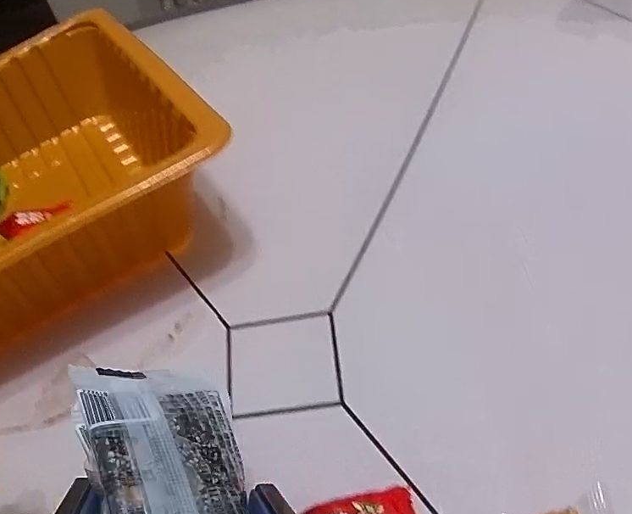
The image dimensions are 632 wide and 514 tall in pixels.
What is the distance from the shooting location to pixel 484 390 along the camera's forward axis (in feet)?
0.782

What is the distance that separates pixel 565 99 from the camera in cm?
35.9

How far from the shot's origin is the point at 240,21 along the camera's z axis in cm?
48.4

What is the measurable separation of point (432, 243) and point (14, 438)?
0.210 meters

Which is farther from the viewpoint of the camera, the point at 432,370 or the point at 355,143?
the point at 355,143

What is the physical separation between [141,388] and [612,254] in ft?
0.744

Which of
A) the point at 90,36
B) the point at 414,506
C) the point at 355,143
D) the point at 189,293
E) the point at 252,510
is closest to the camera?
the point at 252,510

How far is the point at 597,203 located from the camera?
0.298 m

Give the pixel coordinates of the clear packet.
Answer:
(169,505)

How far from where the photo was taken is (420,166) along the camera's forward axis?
331 millimetres

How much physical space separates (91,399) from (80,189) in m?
0.253

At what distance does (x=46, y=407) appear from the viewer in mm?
258

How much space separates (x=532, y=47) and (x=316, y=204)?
0.684 feet

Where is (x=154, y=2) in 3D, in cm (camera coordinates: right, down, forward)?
(-33.5, -58.2, 132.3)

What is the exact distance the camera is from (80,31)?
38.1cm

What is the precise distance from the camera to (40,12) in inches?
102.68

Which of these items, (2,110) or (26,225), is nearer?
(26,225)

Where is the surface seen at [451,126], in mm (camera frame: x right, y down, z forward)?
(79, -74, 352)
